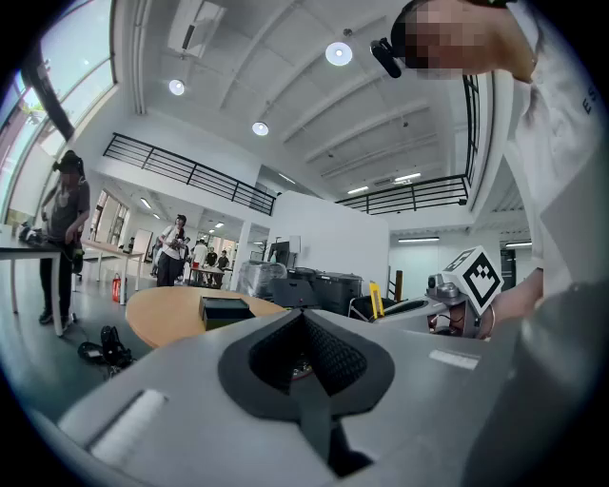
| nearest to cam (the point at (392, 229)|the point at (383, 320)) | the point at (383, 320) |
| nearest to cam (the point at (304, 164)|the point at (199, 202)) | the point at (199, 202) |
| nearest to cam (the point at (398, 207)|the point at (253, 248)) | the point at (398, 207) |
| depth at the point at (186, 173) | 3.43 meters |
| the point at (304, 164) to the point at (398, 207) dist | 4.96 meters |
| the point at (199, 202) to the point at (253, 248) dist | 3.82 meters |
